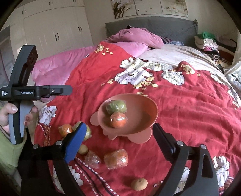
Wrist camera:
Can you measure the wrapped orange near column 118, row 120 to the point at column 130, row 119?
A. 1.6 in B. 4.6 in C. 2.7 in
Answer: A
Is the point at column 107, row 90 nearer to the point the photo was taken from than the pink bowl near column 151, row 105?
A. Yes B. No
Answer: B
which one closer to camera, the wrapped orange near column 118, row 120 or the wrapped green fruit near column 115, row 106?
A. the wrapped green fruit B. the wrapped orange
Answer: B
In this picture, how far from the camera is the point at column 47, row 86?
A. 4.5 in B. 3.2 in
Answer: A
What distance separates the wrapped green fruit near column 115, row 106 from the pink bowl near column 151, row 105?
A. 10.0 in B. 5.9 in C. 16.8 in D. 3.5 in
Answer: D
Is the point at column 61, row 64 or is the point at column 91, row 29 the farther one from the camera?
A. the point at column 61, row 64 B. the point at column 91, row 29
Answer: B
